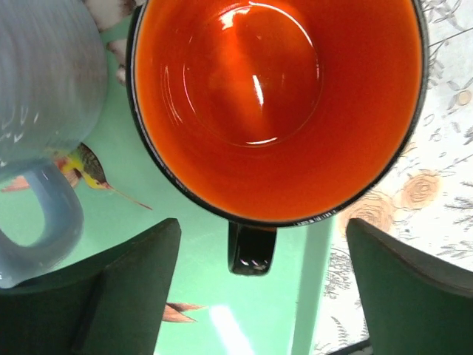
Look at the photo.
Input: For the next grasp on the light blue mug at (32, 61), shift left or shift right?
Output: The light blue mug at (32, 61)? left.
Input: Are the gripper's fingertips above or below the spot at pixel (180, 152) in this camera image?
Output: In the camera image, the gripper's fingertips are below the spot at pixel (180, 152).
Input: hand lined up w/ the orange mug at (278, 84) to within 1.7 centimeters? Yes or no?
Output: no
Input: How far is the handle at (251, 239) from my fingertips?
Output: That's about 3.2 centimeters.
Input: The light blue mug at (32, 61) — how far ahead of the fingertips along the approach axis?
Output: Roughly 0.8 centimeters ahead of the tips.
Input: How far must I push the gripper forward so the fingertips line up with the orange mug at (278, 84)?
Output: Around 6.5 centimeters forward.
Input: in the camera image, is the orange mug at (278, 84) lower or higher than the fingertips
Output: The orange mug at (278, 84) is higher in the camera image.
